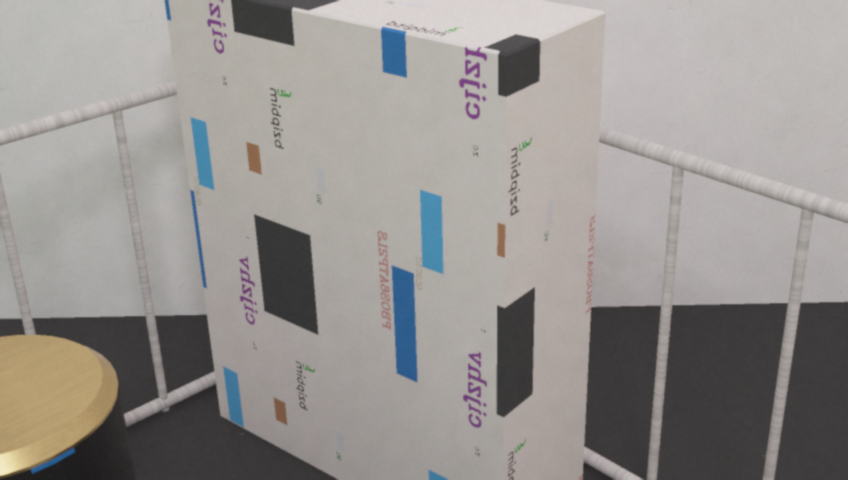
How distant is the spot at (x=539, y=182) from the spot at (x=75, y=234), in centimetres?
30.1
Between the spot at (x=522, y=188) and the spot at (x=302, y=302), what's closest to the camera?
spot at (x=522, y=188)
Which is nearer to the camera, would you say: the spot at (x=377, y=377) or the spot at (x=635, y=272)?
spot at (x=377, y=377)
Compute the depth of the spot at (x=75, y=234) in camera coordinates. Measure in centimetres.
56.5
What's the distance to the spot at (x=539, y=182) from the camera position, in centimetres?
35.7
How far away does the spot at (x=163, y=28) sit from the point where this was shot, in centimetres?
51.5
Calculate the distance from the spot at (x=377, y=377) to the spot at (x=302, y=302). Measure in centimetres.
4.3
